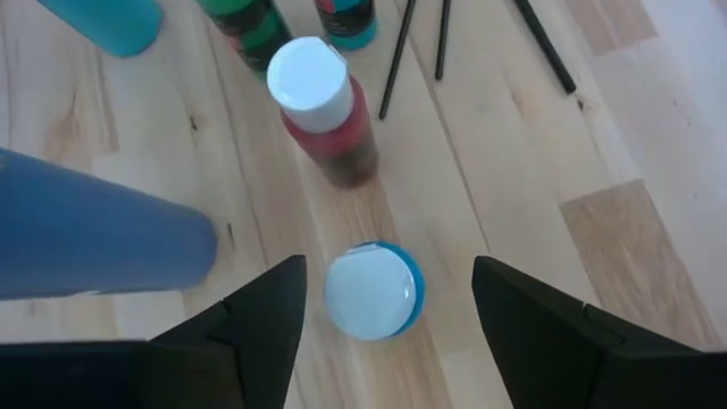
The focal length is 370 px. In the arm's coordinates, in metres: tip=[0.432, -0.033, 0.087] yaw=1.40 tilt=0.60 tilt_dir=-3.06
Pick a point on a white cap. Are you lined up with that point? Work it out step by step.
White cap: at (373, 289)
Where the gripper would land if lowered straight down: (400, 272)
Offset right in the image ≈ -0.007 m
Offset up in the image ≈ -0.005 m
Image right, in the arm's axes = (cos(yaw), sin(yaw)) = (cos(1.40), sin(1.40)) = (0.170, 0.985)
Image up, in the arm's axes = (-sin(yaw), cos(yaw)) = (-0.985, 0.170)
Move = offset right × image right + offset up × image up = -0.007 × (0.170, 0.985) + (-0.005) × (-0.985, 0.170) = (0.004, -0.008) m
Goal = tip + move = (0.432, -0.033) + (0.004, -0.008) = (0.436, -0.041) m
Length of the move = √(0.004² + (-0.008)²) = 0.009 m
Lined up (within 0.02 m)? 0.009 < 0.02, so yes
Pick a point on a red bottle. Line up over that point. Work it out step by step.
Red bottle: at (324, 108)
Where the gripper would land if lowered straight down: (400, 272)
Offset right in the image ≈ -0.023 m
Offset up in the image ≈ 0.053 m
Image right, in the arm's axes = (cos(yaw), sin(yaw)) = (cos(1.40), sin(1.40)) = (0.170, 0.985)
Image up, in the arm's axes = (-sin(yaw), cos(yaw)) = (-0.985, 0.170)
Move = offset right × image right + offset up × image up = -0.023 × (0.170, 0.985) + 0.053 × (-0.985, 0.170) = (-0.056, -0.014) m
Goal = tip + move = (0.432, -0.033) + (-0.056, -0.014) = (0.376, -0.047) m
Length of the move = √((-0.056)² + (-0.014)²) = 0.058 m
Lined up already (within 0.02 m)? 0.058 ≥ 0.02, so no
